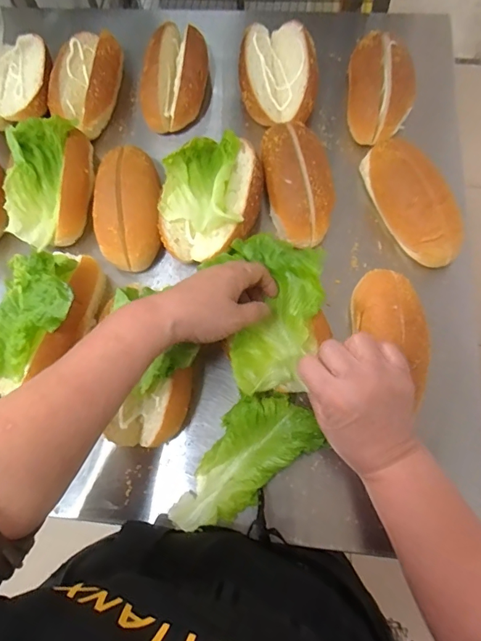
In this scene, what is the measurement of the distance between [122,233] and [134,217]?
0.070 ft

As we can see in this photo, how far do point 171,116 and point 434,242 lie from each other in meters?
0.352

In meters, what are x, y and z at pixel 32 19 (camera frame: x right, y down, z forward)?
(-0.320, -0.465, 0.686)

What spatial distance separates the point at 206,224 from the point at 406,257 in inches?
8.94

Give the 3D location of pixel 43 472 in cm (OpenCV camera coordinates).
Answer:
(-11.8, 9.1, 26.6)

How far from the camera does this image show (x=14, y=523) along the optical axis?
0.253 m

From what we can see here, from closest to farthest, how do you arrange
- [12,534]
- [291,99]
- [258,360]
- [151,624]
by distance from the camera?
[151,624] → [12,534] → [258,360] → [291,99]

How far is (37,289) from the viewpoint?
1.409ft

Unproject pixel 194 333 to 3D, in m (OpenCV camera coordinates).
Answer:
(-0.036, 0.010, 0.347)

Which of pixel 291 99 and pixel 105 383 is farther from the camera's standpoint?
pixel 291 99

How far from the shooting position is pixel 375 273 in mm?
465

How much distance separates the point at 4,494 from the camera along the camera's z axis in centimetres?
25.0

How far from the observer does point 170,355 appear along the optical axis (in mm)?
391

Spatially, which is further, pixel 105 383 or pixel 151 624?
pixel 105 383

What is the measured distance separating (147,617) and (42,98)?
57.9cm

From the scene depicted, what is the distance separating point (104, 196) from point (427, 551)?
1.448ft

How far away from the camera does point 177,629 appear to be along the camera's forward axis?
0.209m

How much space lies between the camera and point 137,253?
1.566 ft

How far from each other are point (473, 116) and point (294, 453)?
195.2 cm

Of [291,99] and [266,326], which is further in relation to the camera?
[291,99]

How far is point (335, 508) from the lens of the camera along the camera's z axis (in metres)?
0.411

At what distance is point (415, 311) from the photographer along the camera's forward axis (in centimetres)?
42.2

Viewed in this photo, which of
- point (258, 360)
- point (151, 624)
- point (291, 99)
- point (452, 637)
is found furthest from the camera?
point (291, 99)
